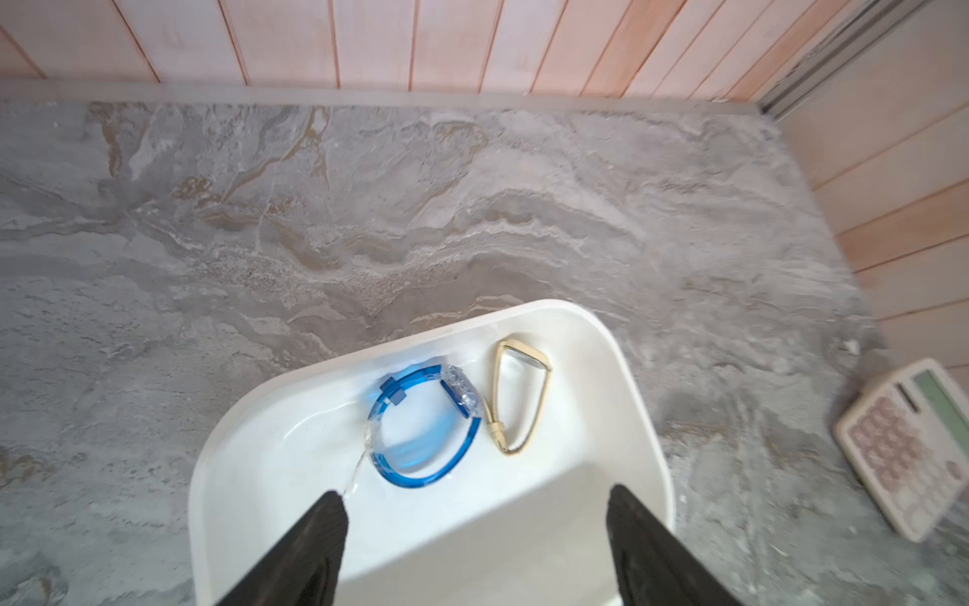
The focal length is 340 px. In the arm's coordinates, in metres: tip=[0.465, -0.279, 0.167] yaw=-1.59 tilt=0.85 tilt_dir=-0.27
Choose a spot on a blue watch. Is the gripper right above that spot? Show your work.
Blue watch: at (462, 396)
Going straight down, the gripper lands at: (418, 467)
Error right in the image ≈ 0.021 m
Error up in the image ≈ 0.039 m
Image right, in the arm's axes = (cos(yaw), sin(yaw)) = (cos(-1.59), sin(-1.59)) = (-0.019, -1.000)
Image up, in the arm's axes = (-sin(yaw), cos(yaw)) = (1.000, -0.019)
Move = error right × image right + error up × image up = 0.021 × (-0.019, -1.000) + 0.039 × (1.000, -0.019) = (0.039, -0.022) m
Target = tip + move = (0.465, -0.279) + (0.039, -0.022) = (0.504, -0.301) m
Length of the move = √(0.039² + (-0.022)²) = 0.045 m
Lined up (within 0.02 m)? 0.045 ≥ 0.02, so no
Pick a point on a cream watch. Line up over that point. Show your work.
Cream watch: at (524, 356)
Going straight down, the gripper lands at: (418, 467)
Error right in the image ≈ 0.066 m
Error up in the image ≈ 0.066 m
Image right, in the arm's axes = (cos(yaw), sin(yaw)) = (cos(-1.59), sin(-1.59)) = (-0.019, -1.000)
Image up, in the arm's axes = (-sin(yaw), cos(yaw)) = (1.000, -0.019)
Move = error right × image right + error up × image up = 0.066 × (-0.019, -1.000) + 0.066 × (1.000, -0.019) = (0.065, -0.067) m
Target = tip + move = (0.465, -0.279) + (0.065, -0.067) = (0.530, -0.346) m
Length of the move = √(0.065² + (-0.067)²) = 0.093 m
Lined up already (within 0.02 m)? 0.093 ≥ 0.02, so no
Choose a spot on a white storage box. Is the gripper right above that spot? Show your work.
White storage box: at (602, 418)
Going straight down, the gripper lands at: (418, 467)
Error right in the image ≈ 0.119 m
Error up in the image ≈ 0.028 m
Image right, in the arm's axes = (cos(yaw), sin(yaw)) = (cos(-1.59), sin(-1.59)) = (-0.019, -1.000)
Image up, in the arm's axes = (-sin(yaw), cos(yaw)) = (1.000, -0.019)
Move = error right × image right + error up × image up = 0.119 × (-0.019, -1.000) + 0.028 × (1.000, -0.019) = (0.026, -0.120) m
Target = tip + move = (0.465, -0.279) + (0.026, -0.120) = (0.491, -0.399) m
Length of the move = √(0.026² + (-0.120)²) = 0.123 m
Lined up (within 0.02 m)? 0.123 ≥ 0.02, so no
